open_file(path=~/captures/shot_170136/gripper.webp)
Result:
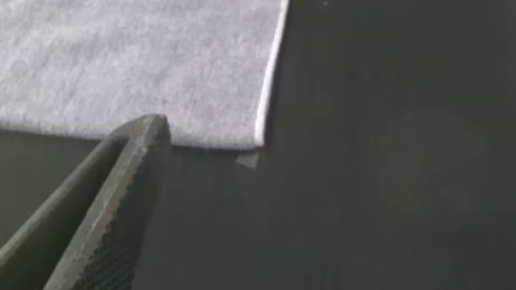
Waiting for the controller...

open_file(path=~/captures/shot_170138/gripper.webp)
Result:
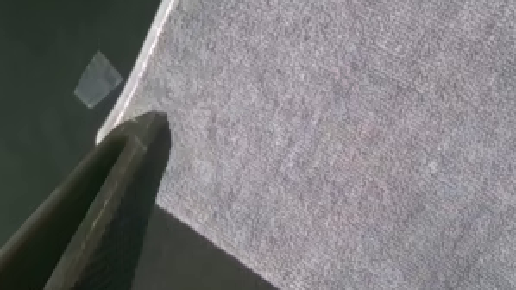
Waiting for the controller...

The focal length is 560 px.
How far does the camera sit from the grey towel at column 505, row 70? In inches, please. about 8.0 inches
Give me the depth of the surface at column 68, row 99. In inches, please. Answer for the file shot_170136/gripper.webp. about 17.1 inches
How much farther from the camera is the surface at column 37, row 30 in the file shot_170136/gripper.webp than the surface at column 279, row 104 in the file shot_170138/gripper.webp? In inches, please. 9.3 inches
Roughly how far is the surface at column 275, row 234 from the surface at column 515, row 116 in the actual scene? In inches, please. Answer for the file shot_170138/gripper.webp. about 4.7 inches
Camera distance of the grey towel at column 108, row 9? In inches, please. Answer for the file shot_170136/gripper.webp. about 19.6 inches
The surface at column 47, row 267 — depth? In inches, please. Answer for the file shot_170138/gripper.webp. about 3.6 inches
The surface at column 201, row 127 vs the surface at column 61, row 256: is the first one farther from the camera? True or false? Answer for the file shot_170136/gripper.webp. true
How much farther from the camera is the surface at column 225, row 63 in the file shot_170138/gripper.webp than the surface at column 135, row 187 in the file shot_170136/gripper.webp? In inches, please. 6.0 inches
